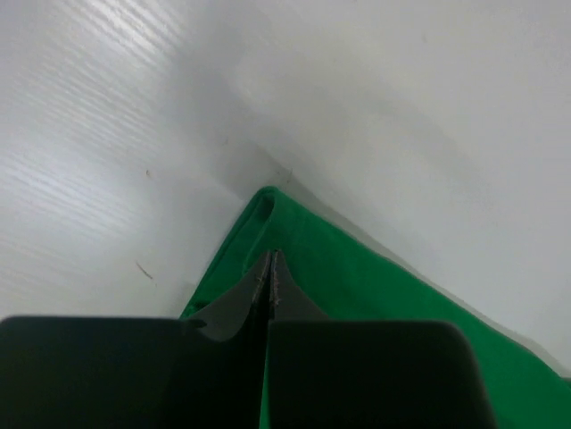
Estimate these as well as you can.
In the comparison between the spot at pixel (388, 179) and the spot at pixel (215, 130), the closer to the camera is the spot at pixel (215, 130).
The distance between the lens and the spot at pixel (370, 254) is 222 mm.
Looking through the camera, the spot at pixel (491, 193) is about 231 mm away.
Looking at the spot at pixel (551, 146) and the spot at pixel (98, 264), the one further back is the spot at pixel (551, 146).
